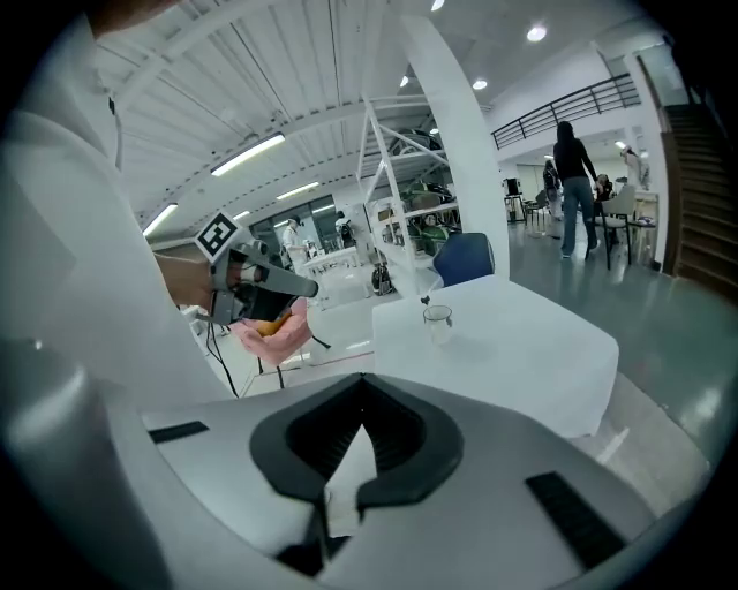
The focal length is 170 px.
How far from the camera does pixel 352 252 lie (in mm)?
2514

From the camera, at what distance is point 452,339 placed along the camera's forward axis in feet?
1.553

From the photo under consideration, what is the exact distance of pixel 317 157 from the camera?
3.311 metres

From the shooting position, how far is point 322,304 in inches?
115.88

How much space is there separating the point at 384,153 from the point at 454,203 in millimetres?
657

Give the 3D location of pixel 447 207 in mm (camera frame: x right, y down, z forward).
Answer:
(614, -654, 1196)

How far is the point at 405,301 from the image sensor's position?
0.778 metres

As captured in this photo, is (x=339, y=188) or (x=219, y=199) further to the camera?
(x=339, y=188)

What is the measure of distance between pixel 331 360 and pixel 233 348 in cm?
192.8

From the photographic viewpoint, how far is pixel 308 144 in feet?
8.760

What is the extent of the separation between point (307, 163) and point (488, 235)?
4.215m

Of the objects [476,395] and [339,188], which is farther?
[339,188]

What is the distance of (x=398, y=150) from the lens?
118.6 cm

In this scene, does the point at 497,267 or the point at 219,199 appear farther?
the point at 219,199

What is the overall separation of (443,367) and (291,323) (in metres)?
1.379

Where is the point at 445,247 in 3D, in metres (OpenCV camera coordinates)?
(0.568, -0.336, 1.195)

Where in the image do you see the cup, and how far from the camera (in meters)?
(437, 324), 0.428 meters

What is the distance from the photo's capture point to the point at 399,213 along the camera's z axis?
1.186 metres
